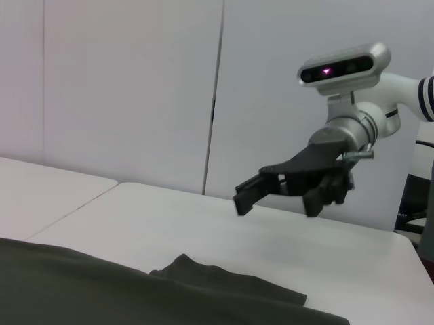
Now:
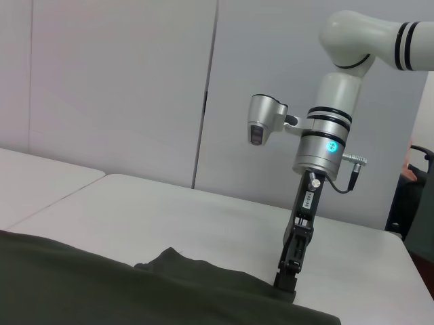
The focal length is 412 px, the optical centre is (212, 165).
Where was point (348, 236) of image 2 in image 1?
[357, 238]
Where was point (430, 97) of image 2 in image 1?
out of view
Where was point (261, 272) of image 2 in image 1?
[272, 276]
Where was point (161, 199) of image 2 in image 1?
[173, 206]
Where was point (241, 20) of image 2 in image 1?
[246, 30]
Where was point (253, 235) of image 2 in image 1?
[264, 240]
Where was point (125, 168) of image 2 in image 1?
[136, 177]
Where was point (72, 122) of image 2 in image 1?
[84, 133]
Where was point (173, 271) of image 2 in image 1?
[187, 277]
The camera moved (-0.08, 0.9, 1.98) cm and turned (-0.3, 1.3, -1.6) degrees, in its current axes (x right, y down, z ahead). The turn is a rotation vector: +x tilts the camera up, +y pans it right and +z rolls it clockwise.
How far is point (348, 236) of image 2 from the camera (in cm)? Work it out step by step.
Match in image 1: (357, 238)
Lens distortion: small
Corrected for the turn = (357, 238) rotated by (0.3, -1.3, 1.6) degrees = (344, 239)
Parallax in x = 344 − 348 = -4 px, too small to triangulate
Depth by eye ≈ 72.6 cm
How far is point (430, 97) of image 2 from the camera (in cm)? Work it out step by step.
Match in image 1: out of view, so can't triangulate
Depth by eye ≈ 218.9 cm
